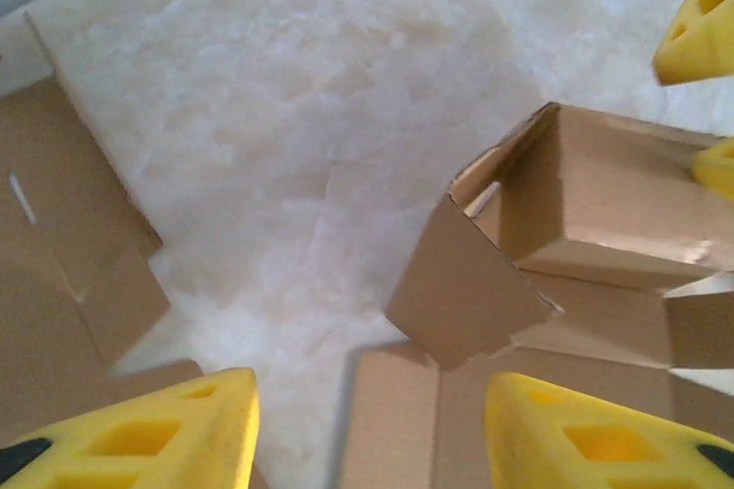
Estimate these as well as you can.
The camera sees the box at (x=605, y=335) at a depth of 0.29 metres.
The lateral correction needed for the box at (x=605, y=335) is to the right.
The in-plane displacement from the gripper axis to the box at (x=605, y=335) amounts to 0.14 metres right and 0.12 metres down.
